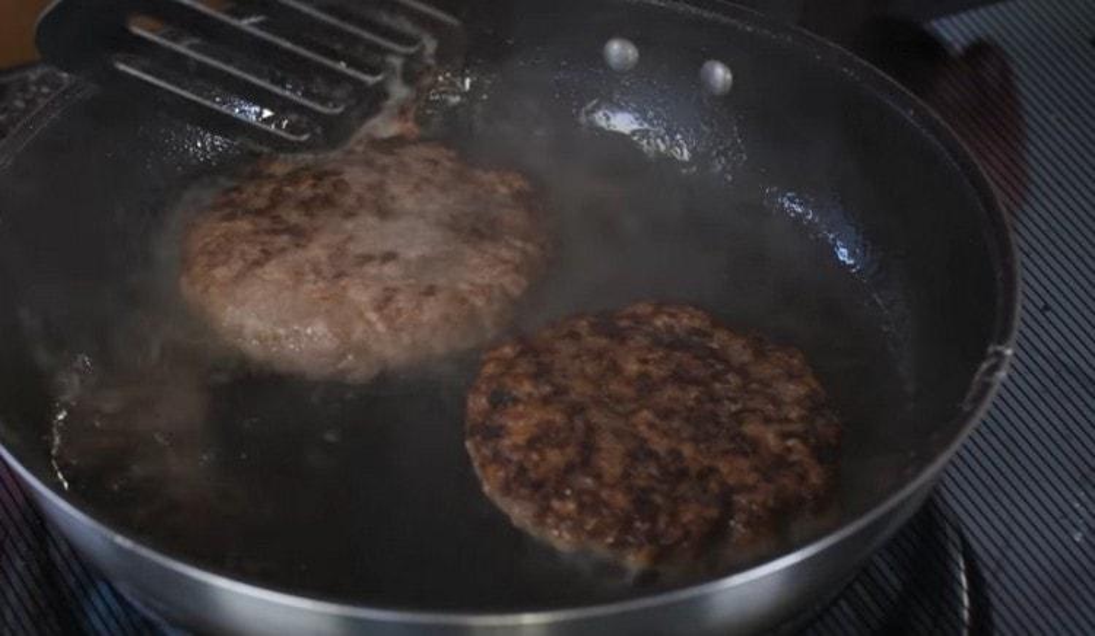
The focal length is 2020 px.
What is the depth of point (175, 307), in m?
0.612
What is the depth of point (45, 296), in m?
0.600
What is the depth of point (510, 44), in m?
0.691
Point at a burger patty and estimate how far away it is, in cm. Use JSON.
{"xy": [650, 435], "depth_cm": 56.4}
